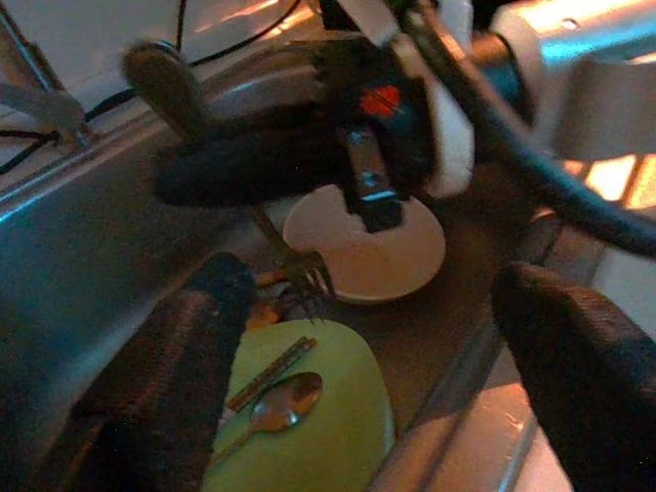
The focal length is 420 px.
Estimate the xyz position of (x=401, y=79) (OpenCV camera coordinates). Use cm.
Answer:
(2.3, -5.7, 13.7)

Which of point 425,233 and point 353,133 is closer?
point 353,133

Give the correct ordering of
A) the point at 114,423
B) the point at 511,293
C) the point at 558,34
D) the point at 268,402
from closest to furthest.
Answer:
the point at 114,423 → the point at 511,293 → the point at 558,34 → the point at 268,402

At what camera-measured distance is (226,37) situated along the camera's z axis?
0.52 meters

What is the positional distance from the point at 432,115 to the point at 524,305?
0.07 meters

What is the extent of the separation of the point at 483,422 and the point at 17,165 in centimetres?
42.6

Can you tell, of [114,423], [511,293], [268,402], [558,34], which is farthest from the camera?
[268,402]

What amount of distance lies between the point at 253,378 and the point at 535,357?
11.79 inches

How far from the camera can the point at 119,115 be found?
1.334 feet

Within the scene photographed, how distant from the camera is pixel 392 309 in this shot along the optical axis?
1.358ft

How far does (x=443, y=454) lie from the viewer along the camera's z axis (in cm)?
12.5

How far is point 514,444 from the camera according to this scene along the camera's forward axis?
123mm

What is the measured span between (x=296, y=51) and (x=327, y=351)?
1.106ft

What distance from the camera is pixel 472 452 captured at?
0.405ft

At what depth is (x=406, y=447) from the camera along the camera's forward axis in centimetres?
13.0

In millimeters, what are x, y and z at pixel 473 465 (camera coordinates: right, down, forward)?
(41, 63, 121)

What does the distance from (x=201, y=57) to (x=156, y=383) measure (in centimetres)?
51.3

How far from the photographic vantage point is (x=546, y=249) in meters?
0.18

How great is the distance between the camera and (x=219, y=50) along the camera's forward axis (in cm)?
49.7

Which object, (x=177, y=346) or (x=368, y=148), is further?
(x=368, y=148)

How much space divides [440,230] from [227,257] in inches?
13.72

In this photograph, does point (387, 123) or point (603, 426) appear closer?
point (603, 426)

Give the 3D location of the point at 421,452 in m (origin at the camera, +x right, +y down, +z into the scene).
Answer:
(0.028, 0.062, 0.127)
